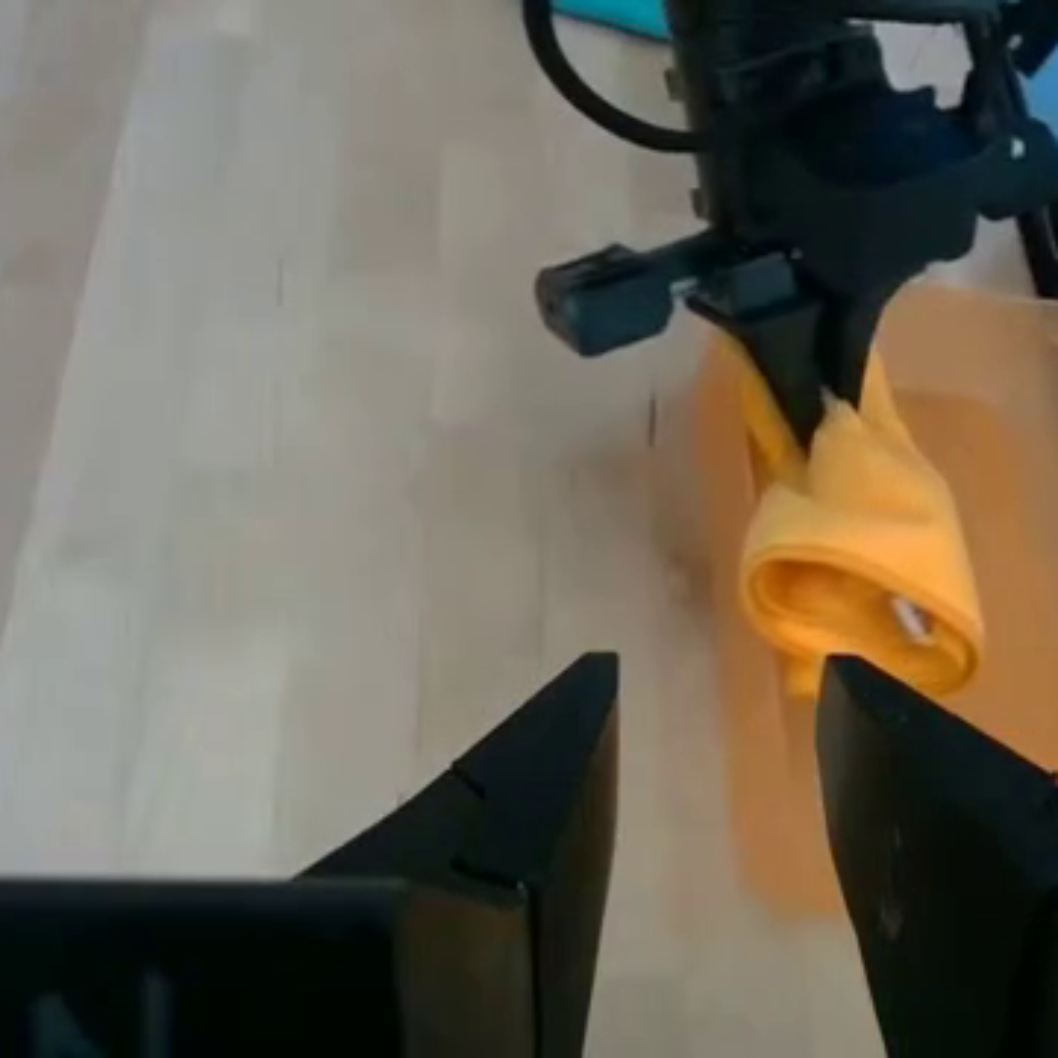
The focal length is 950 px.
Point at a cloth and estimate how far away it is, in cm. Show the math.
Pixel: (856, 583)
Endpoints: (749, 529), (960, 524)
Apparent span = √((960 - 749)² + (529 - 524)²) = 211 px
Real span ≈ 7.7 cm
Distance from the camera = focal length · real span / apparent span = 950 · 7.7 / 211 = 34.7 cm
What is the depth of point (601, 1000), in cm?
32.8
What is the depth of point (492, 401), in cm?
41.3
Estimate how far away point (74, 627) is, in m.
0.332
